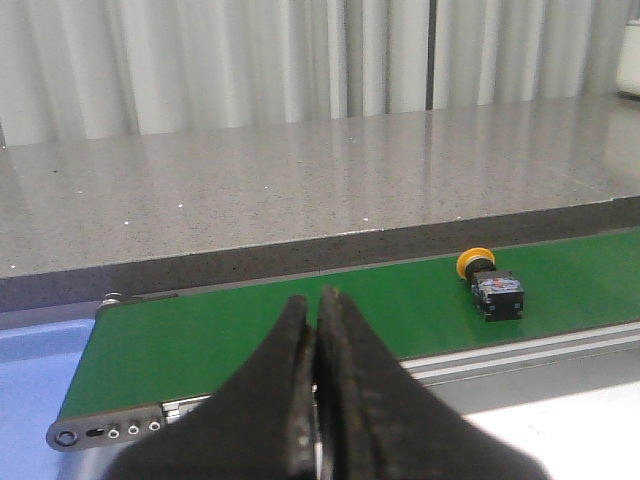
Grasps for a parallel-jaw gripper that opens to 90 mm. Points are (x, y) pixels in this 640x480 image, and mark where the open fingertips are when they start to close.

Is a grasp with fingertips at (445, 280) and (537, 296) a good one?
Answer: Yes

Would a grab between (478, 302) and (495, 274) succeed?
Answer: No

